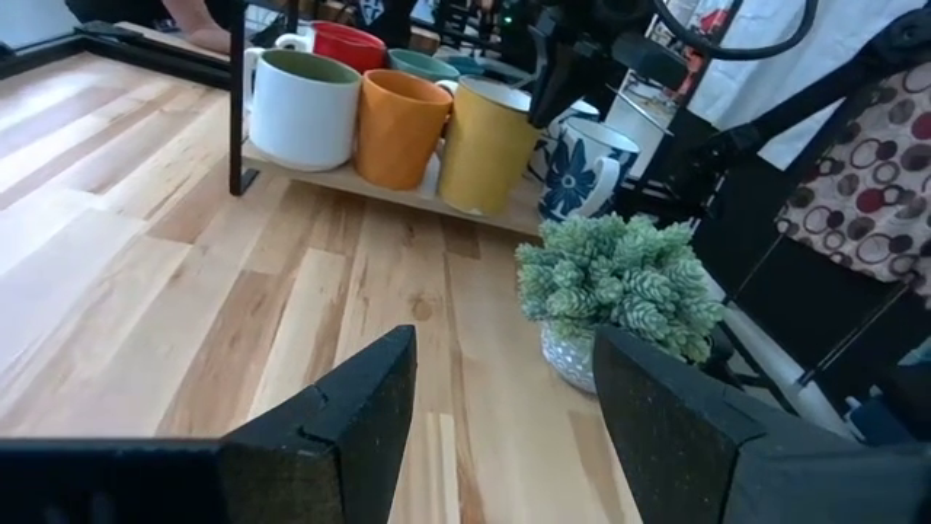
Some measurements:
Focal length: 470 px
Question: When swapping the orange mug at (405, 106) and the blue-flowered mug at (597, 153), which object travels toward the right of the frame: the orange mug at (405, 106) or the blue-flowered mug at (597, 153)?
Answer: the orange mug

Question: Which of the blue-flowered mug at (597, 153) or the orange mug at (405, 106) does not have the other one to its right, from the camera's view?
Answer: the blue-flowered mug

